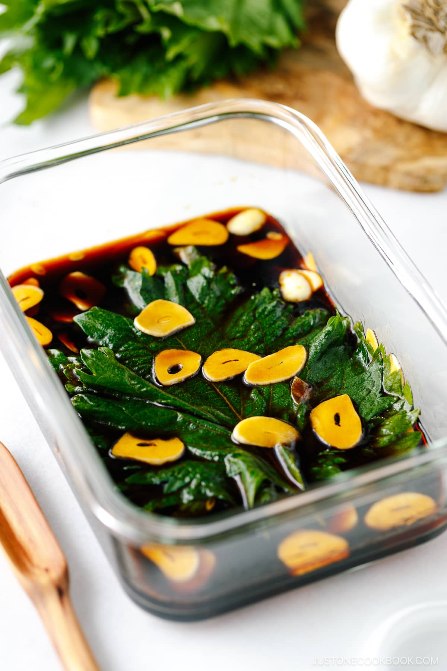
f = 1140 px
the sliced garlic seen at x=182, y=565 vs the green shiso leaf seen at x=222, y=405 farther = The green shiso leaf
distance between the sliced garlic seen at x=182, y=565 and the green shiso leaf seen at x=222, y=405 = 2.3 in
